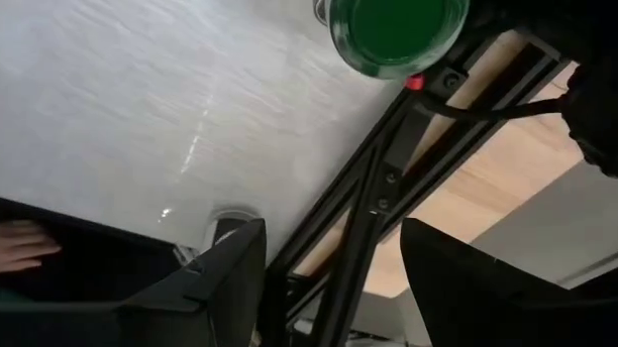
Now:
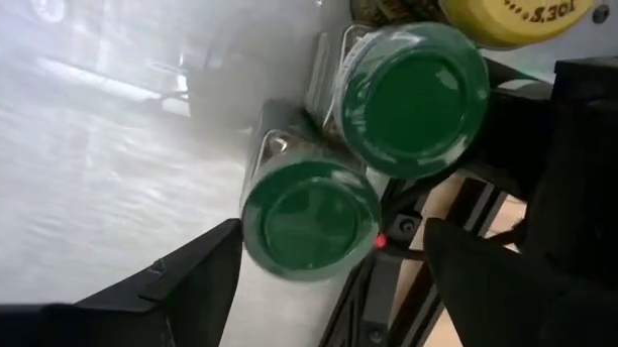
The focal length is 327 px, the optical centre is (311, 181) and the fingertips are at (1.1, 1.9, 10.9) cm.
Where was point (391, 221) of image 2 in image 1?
[438, 72]
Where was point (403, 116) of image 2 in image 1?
out of view
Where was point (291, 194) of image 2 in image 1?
out of view
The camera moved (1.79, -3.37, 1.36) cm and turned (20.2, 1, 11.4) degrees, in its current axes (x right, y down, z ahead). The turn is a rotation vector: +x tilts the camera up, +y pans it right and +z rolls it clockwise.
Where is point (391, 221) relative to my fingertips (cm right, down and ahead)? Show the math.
Match in image 1: (438, 72)
Lens distortion: small
Corrected for the turn = (438, 72) rotated by (-20.2, -1, -11.4) degrees = (412, 170)
Shift in y = 170 - 221 = -51 px
Pixels from centre = 170 - 181 = -11 px
Depth = (focal length * move down - pixels from centre * move ahead) / shift = (327 * (-3.37) - (-11) * 1.36) / (-51) = (-1101.99 - (-14.96)) / (-51) = -1087.03 / (-51) = 21.3 cm
Right of the camera = (x - centre x) * depth / focal length = (391 - 311) * 21.3 / 327 = 5.2 cm
Down from the camera = (y - centre y) * depth / focal length = (221 - 181) * 21.3 / 327 = 2.6 cm
From the fingertips = (right, down, depth) - fingertips = (5.2, 2.6, 21.3) - (1.1, 1.9, 10.9) = (4.1, 0.7, 10.4) cm
Would closing now pinch that exact spot? no
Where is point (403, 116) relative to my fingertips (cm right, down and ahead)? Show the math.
Match in image 1: out of view, so can't triangulate
Depth by eye ~ 9.3 cm
Right of the camera = (x - centre x) * depth / focal length = (403 - 311) * 9.3 / 327 = 2.6 cm
Down from the camera = (y - centre y) * depth / focal length = (116 - 181) * 9.3 / 327 = -1.8 cm
From the fingertips = (right, down, depth) - fingertips = (2.6, -1.8, 9.3) - (1.1, 1.9, 10.9) = (1.5, -3.7, -1.6) cm
Would closing now pinch that exact spot? no
